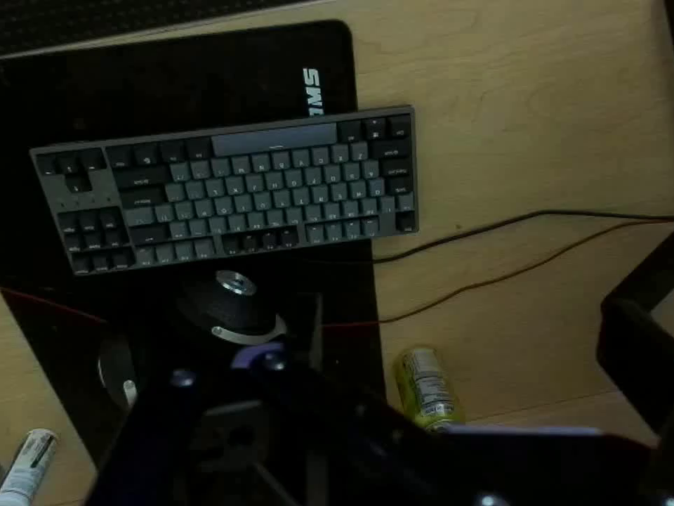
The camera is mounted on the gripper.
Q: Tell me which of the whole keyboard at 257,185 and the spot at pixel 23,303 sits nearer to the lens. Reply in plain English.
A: It looks like the whole keyboard at 257,185 is nearer.
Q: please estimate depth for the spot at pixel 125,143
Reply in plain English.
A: Around 19.2 inches.
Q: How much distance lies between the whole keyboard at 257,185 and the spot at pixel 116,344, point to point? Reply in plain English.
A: Looks like 8.8 inches.
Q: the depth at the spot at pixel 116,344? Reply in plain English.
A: Around 21.7 inches.
